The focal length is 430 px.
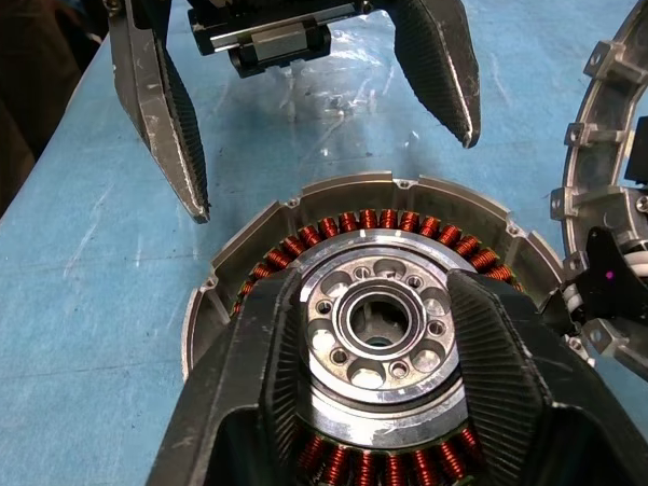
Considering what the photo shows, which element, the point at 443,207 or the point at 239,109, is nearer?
the point at 443,207

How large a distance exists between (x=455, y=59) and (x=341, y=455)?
9.7 cm

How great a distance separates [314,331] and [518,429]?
0.167ft

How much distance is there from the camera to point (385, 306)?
109 millimetres

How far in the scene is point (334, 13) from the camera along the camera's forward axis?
0.143 metres

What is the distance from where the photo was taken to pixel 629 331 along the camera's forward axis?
0.082m

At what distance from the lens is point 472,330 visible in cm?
8.0

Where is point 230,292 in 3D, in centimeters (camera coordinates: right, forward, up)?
(-2.5, 11.4, -1.3)

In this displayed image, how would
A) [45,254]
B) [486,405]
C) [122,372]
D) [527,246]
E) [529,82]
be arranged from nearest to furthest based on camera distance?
1. [486,405]
2. [527,246]
3. [122,372]
4. [45,254]
5. [529,82]

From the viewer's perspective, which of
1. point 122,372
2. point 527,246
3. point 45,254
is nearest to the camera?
point 527,246

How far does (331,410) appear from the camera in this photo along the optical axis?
9.0cm

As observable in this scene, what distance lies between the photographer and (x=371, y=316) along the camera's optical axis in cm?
10.8

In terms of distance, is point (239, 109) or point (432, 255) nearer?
point (432, 255)

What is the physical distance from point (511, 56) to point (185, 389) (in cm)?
24.7

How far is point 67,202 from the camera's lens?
0.192 m

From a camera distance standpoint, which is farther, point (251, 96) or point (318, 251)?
point (251, 96)

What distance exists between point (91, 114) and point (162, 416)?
18.9 cm

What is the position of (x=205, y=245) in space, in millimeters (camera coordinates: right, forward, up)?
(-46, 166, -1)

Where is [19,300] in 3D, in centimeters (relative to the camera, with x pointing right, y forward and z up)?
(-11.5, 15.9, -2.2)

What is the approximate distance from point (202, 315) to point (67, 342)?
0.072 metres

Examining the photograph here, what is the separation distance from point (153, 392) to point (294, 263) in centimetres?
6.2

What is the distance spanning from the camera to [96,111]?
240 millimetres

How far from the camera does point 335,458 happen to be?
0.086m
